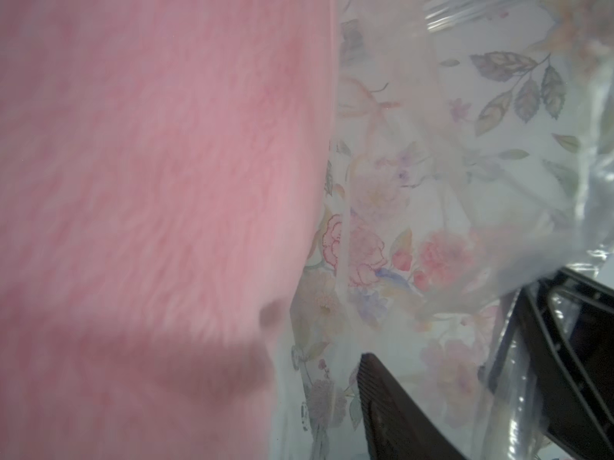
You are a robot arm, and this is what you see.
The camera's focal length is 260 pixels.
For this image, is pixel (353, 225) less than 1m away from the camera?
Yes
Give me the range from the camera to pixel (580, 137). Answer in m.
~0.542m
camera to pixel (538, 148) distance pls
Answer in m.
~0.552m
